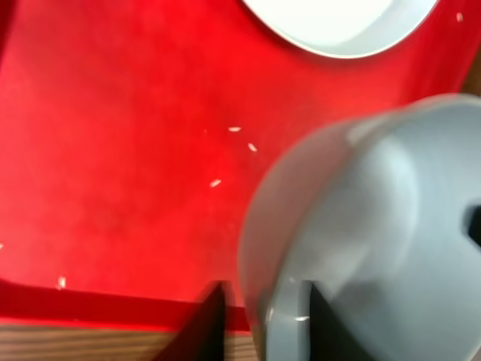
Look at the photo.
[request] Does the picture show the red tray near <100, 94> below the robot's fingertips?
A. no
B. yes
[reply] A
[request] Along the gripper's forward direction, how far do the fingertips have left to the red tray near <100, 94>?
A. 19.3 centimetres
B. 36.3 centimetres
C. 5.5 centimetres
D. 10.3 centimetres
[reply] D
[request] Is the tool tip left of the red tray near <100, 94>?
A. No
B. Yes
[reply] A
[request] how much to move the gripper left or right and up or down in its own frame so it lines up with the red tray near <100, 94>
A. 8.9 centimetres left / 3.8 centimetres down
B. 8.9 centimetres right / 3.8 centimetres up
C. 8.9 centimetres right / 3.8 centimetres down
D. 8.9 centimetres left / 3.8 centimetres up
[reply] D
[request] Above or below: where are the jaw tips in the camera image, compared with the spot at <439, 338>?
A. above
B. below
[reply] A
